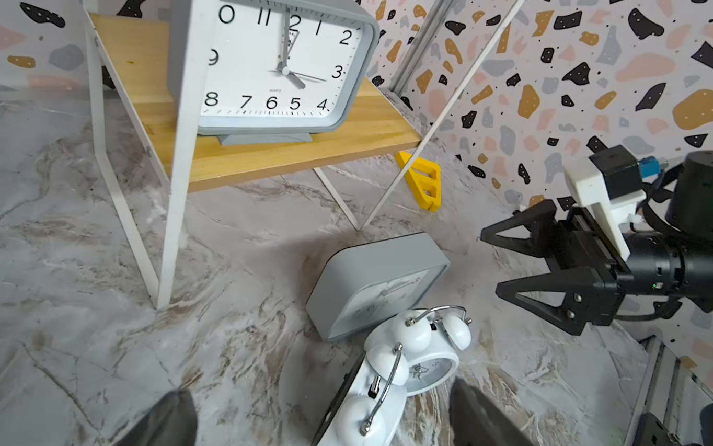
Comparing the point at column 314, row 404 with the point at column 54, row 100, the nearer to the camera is the point at column 314, row 404.
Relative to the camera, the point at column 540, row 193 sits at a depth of 78.0cm.
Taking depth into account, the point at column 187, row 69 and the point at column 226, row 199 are 28.7cm apart.
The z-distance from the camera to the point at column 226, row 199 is 43.2cm.
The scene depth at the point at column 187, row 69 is 16.1cm.
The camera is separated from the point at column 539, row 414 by 46.6cm.
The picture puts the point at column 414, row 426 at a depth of 37.6cm.
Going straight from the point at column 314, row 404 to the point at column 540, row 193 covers 65.0cm.
